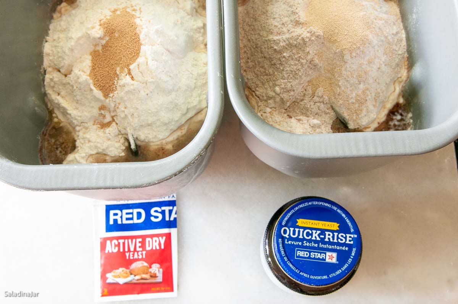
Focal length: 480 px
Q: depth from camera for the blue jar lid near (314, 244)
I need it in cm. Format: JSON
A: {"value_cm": 33.7}
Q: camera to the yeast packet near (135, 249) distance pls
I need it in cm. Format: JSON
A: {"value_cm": 36.6}
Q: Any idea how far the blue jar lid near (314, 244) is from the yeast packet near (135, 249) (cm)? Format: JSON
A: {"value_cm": 13.4}
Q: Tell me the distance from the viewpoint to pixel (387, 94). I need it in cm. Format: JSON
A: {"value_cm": 35.5}
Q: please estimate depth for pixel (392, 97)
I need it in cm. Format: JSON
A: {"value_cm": 35.8}
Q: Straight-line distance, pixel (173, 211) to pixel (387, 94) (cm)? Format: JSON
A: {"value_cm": 18.3}
